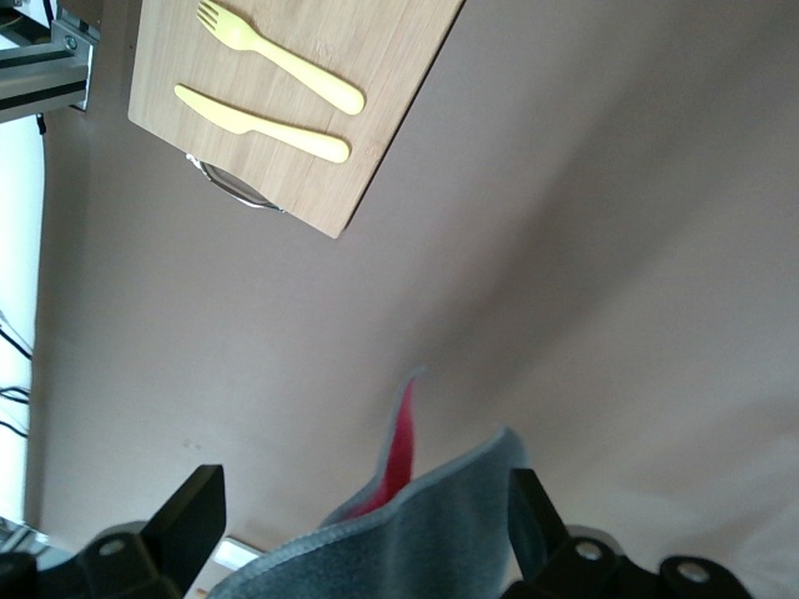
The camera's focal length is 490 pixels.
Q1. Could you tell me the side and height adjustment to line the gripper up with the cloth seen at [425, 530] in metres?
A1. 0.019m right, then 0.028m down

Q2. How far off is the cloth seen at [425, 530] from whoever took this picture in metres?
A2. 0.180m

